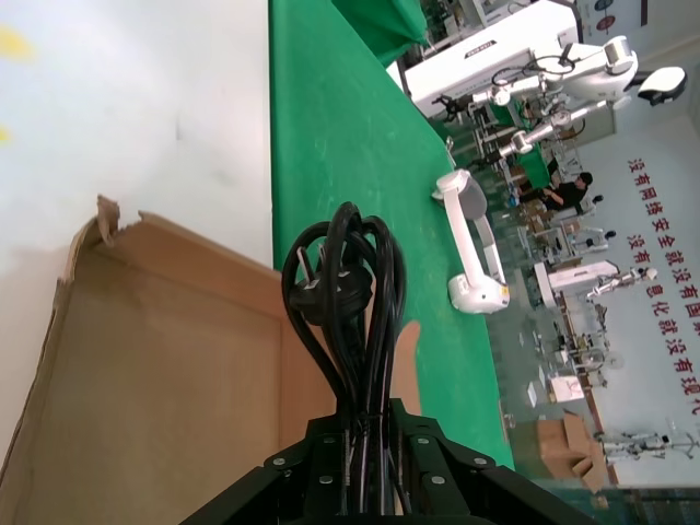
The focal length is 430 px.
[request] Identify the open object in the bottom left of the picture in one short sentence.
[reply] It is an open cardboard box.
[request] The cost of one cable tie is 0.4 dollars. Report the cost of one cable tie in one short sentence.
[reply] One cable tie costs 0.4 dollars.
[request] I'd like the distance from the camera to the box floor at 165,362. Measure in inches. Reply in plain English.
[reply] The distance between the lens and the box floor at 165,362 is 10.5 inches.
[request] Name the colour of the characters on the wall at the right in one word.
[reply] Red
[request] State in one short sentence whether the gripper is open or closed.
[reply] The gripper is closed around a bundle of black cable.
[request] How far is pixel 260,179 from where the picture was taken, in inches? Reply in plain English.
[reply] From the lens, pixel 260,179 is about 16.2 inches away.
